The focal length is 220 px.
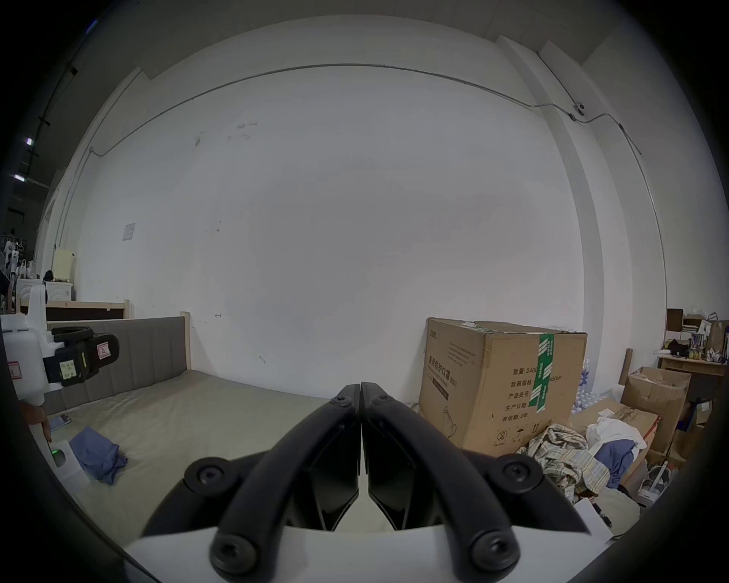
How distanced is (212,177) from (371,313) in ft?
5.014

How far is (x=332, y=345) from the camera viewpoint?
1146mm

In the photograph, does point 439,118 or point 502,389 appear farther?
point 439,118

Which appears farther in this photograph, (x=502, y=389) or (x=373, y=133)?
(x=373, y=133)

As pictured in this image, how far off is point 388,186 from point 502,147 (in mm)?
1020

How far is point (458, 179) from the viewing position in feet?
3.856

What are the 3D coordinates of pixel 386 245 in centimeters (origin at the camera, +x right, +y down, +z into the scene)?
(12.0, -26.0, 116.8)

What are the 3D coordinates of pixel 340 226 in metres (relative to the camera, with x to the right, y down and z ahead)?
(-0.134, -0.373, 1.175)

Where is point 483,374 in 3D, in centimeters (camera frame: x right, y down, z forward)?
(34.6, 24.1, 54.1)

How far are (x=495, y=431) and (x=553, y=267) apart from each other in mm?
1266

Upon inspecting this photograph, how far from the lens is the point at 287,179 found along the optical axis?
1.194 metres

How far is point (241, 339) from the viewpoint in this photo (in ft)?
3.774

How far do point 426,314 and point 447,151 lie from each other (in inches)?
43.06

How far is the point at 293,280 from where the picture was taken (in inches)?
45.82

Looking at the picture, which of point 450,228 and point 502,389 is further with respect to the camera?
point 450,228

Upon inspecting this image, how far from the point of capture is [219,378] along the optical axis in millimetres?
1107

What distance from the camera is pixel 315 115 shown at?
1217 mm

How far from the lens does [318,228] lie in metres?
1.176

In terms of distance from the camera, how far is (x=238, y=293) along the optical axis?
3.819 feet

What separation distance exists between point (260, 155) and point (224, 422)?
1601mm

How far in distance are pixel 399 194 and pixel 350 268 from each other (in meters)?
0.527
